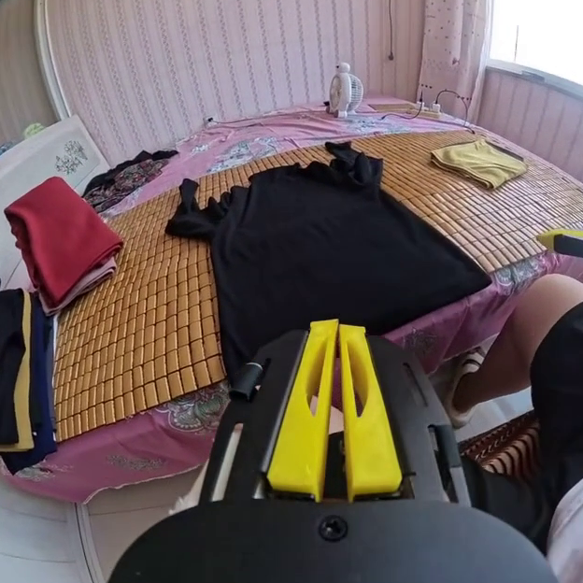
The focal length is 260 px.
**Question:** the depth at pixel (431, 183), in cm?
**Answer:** Maybe 82.6 cm.

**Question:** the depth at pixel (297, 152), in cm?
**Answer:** Maybe 121.0 cm.

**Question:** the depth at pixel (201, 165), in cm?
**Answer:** Maybe 136.2 cm.

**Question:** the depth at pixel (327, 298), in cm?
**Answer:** Maybe 54.0 cm.

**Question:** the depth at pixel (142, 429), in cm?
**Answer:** Maybe 47.3 cm.

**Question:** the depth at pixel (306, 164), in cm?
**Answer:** Maybe 107.2 cm.

